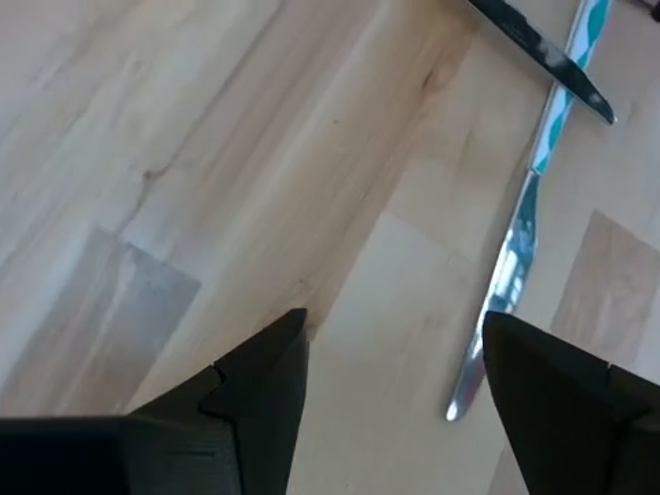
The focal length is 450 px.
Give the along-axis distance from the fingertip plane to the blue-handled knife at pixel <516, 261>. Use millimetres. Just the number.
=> 78
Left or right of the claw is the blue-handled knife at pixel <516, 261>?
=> right
